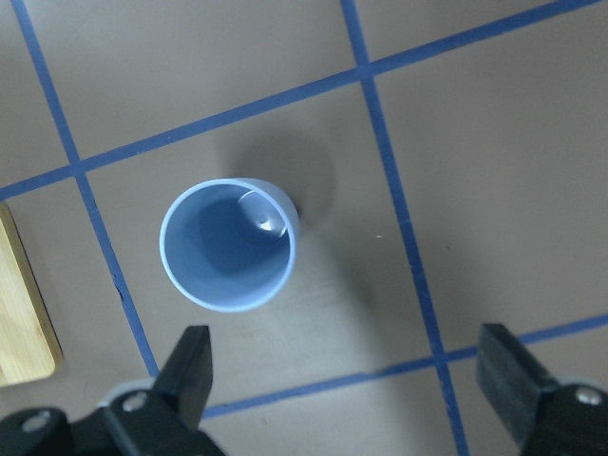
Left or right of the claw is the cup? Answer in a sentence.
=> In this image, the cup sits on the gripper's left.
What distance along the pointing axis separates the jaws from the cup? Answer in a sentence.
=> Along the gripper's pointing direction, the cup lies ahead of the fingertips by 19.0cm.
